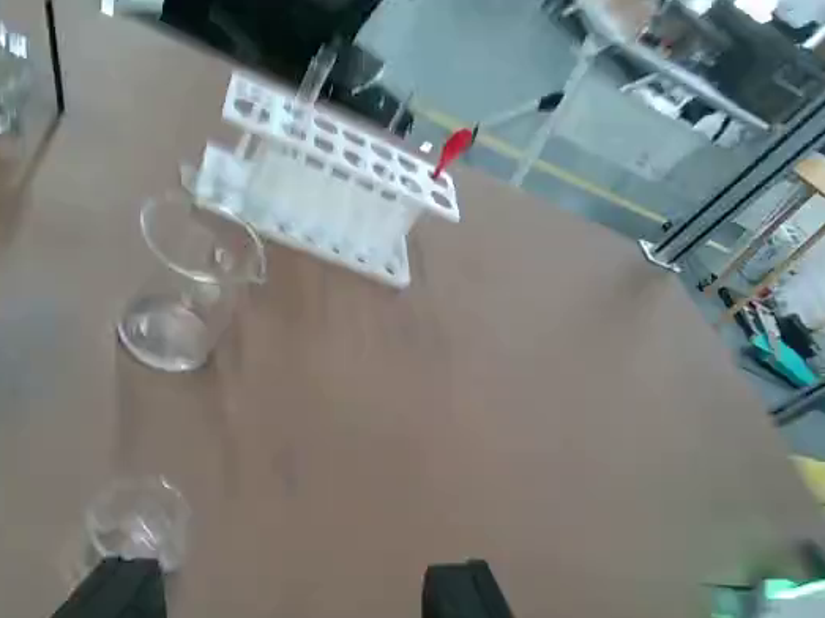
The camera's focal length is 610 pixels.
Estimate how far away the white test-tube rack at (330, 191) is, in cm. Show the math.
Physical size ≈ 11.8 cm
Opposite edges: (303, 249), (354, 125)
Size in pixels = √((354 - 303)² + (249 - 125)²) = 134 px
Distance = focal length × physical size / size in pixels = 610 × 11.8 / 134 = 53.7 cm
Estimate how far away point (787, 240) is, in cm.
302.0
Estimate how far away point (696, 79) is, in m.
2.316
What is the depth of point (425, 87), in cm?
298.2
